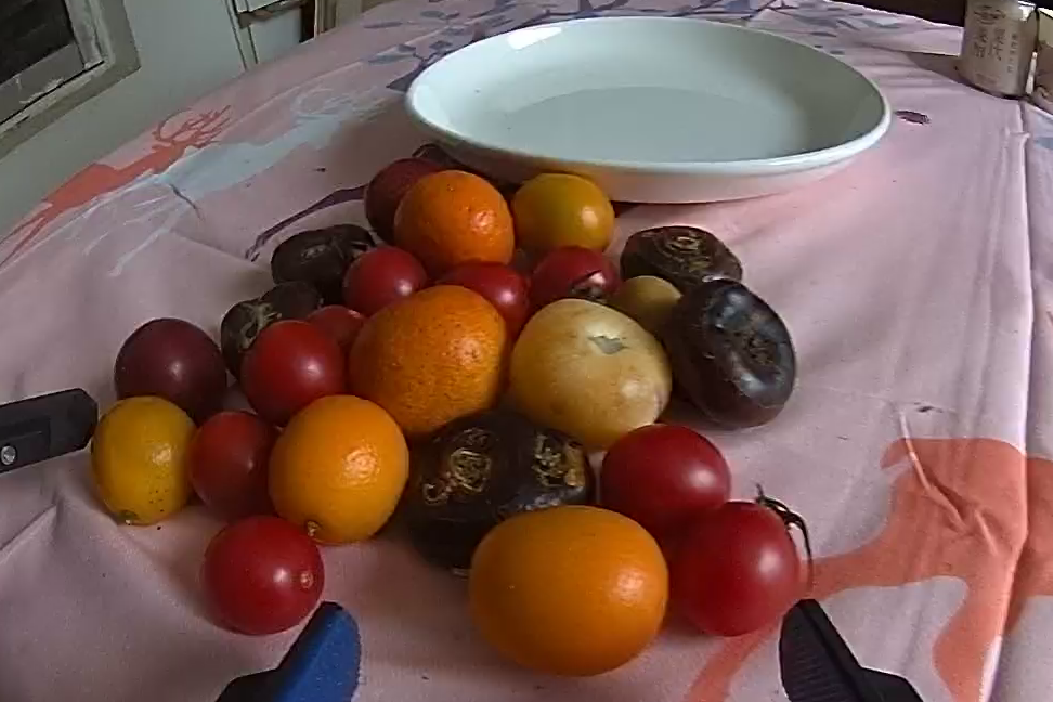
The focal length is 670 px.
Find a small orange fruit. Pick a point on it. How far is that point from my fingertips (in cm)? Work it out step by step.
Where the fingertips would meet: at (579, 620), depth ≈ 12.9 cm
Small orange fruit: at (570, 585), depth ≈ 12.5 cm
Ahead = object depth - fingertip depth = 12.5 - 12.9 = -0.4 cm
Right of the fingertips ≈ -0.2 cm
Down from the fingertips ≈ -0.8 cm
Straight-line distance = √(ahead² + right² + down²) = √((-0.4)² + (-0.2)² + (-0.8)²) = 0.9 cm
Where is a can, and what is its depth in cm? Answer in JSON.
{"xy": [998, 47], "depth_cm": 39.1}
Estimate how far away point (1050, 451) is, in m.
0.173
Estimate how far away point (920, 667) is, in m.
0.130
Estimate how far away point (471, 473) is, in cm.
16.0
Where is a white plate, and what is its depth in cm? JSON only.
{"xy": [649, 105], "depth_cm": 35.4}
